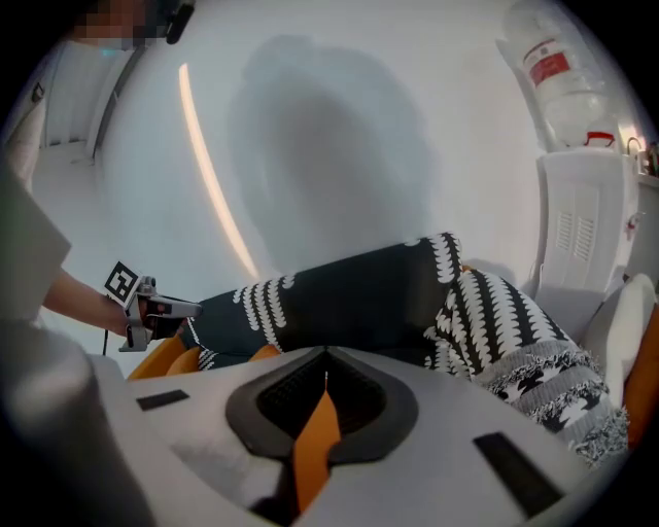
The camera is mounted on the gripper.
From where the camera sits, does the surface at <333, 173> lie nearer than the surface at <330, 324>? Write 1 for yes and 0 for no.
1
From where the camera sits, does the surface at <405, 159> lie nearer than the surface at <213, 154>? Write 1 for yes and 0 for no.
1
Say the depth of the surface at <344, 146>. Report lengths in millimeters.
349 mm
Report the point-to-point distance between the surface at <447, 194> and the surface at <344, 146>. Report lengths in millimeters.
305 mm
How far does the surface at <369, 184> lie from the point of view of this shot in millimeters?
379 mm
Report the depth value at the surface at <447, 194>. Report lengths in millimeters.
343 mm
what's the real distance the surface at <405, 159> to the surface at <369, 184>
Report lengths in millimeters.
118 mm
